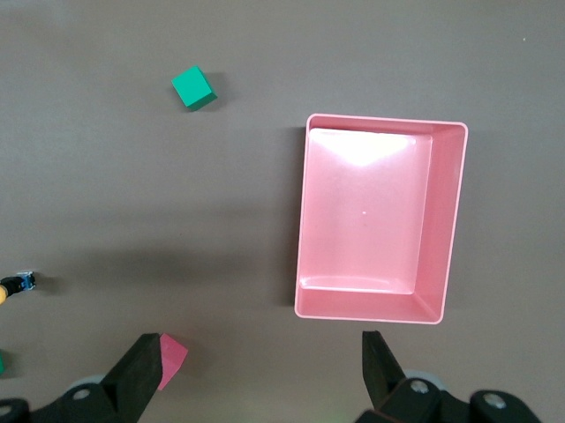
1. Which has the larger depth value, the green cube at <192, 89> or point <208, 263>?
point <208, 263>
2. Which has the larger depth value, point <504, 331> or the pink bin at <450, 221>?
point <504, 331>
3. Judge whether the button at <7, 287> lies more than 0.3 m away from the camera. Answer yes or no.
Yes.
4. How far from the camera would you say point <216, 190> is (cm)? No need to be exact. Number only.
62
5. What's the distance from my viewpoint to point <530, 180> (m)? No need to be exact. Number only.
0.61
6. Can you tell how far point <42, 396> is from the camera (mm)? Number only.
694
